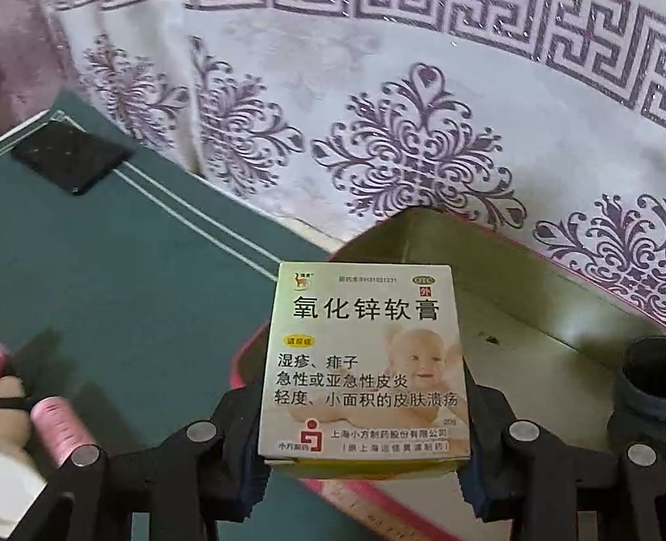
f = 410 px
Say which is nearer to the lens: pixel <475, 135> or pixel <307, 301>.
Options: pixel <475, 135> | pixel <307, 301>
pixel <307, 301>
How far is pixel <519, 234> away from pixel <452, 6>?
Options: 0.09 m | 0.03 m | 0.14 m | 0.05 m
0.14 m
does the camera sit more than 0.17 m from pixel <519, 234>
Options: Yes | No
Yes
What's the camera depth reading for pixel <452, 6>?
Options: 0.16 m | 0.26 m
0.16 m
